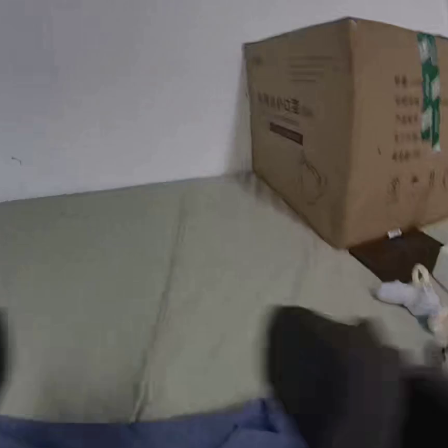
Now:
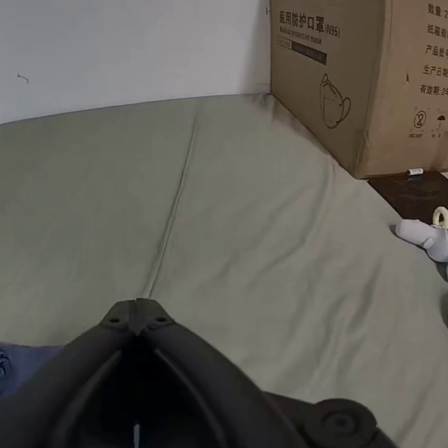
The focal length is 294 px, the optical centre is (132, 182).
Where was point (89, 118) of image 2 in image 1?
[81, 202]
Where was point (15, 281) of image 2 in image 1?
[17, 363]
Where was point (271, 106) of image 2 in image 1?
[254, 185]
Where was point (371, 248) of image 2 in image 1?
[352, 315]
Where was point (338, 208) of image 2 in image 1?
[320, 281]
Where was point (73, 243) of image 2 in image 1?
[72, 328]
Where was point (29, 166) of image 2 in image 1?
[25, 250]
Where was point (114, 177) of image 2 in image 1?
[108, 264]
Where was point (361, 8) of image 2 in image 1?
[333, 91]
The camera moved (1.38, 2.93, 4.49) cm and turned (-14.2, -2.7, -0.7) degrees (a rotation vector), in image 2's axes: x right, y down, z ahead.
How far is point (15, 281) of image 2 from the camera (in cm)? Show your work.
Match in image 1: (17, 363)
Lens distortion: too large to triangulate
Estimated depth ≈ 42.3 cm
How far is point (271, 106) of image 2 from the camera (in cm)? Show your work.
Match in image 1: (254, 185)
Lens distortion: too large to triangulate
Estimated depth ≈ 88.7 cm
